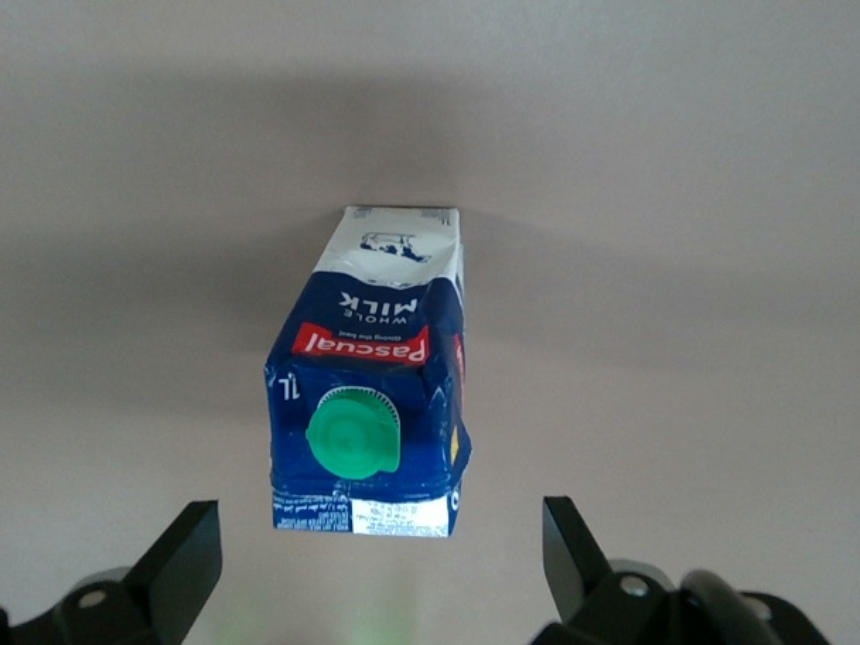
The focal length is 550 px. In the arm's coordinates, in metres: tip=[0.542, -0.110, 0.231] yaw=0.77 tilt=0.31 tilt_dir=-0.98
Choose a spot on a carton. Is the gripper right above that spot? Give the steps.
Carton: at (372, 409)
Spot straight below the gripper: (390, 440)
Gap right in the picture ≈ -0.006 m
Gap up in the picture ≈ 0.011 m
Picture right, in the arm's axes = (cos(yaw), sin(yaw)) = (cos(0.77), sin(0.77)) = (0.718, 0.696)
Picture up, in the arm's axes = (-sin(yaw), cos(yaw)) = (-0.696, 0.718)
Move = gap right × picture right + gap up × picture up = -0.006 × (0.718, 0.696) + 0.011 × (-0.696, 0.718) = (-0.012, 0.004) m
New position = tip + move = (0.542, -0.110) + (-0.012, 0.004) = (0.530, -0.106) m
Length of the move = √((-0.012)² + 0.004²) = 0.013 m
Lined up (within 0.02 m)? 0.013 < 0.02, so yes
